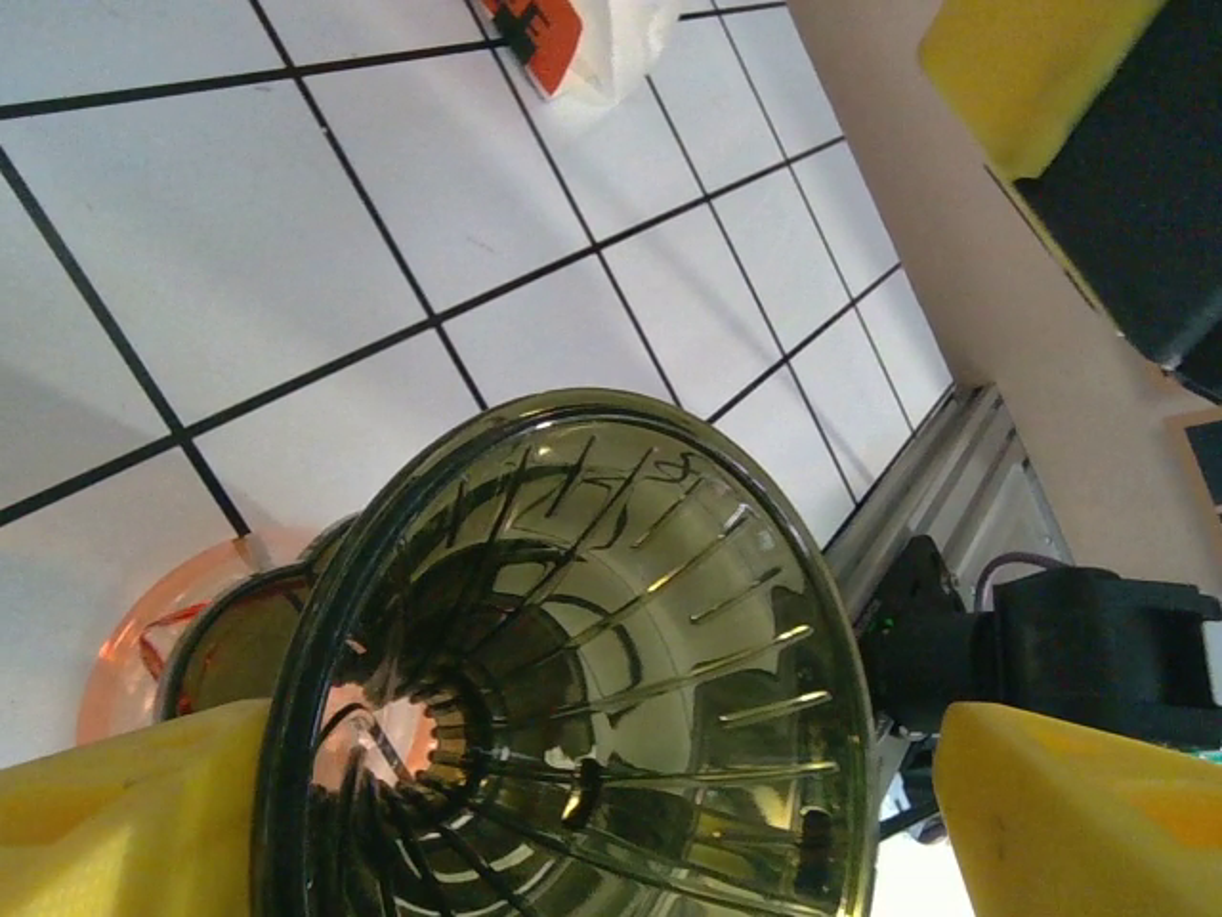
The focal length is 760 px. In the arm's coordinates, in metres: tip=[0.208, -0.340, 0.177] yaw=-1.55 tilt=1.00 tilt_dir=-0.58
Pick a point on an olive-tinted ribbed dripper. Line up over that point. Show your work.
Olive-tinted ribbed dripper: at (573, 669)
Going straight down, the gripper lands at: (226, 716)
Gap right in the image: about 0.041 m
Gap up in the image: about 0.011 m
Image right, in the arm's axes = (cos(yaw), sin(yaw)) = (cos(-1.55), sin(-1.55)) = (0.021, -1.000)
Image up, in the arm's axes = (-sin(yaw), cos(yaw)) = (1.000, 0.021)
Move = gap right * image right + gap up * image up = 0.041 * (0.021, -1.000) + 0.011 * (1.000, 0.021) = (0.012, -0.041) m
Target = tip + move = (0.208, -0.340) + (0.012, -0.041) = (0.220, -0.381) m
Distance to move = sqrt(0.012^2 + (-0.041)^2) = 0.043 m
Lined up before moving (within 0.02 m)? 0.043 >= 0.02, so no
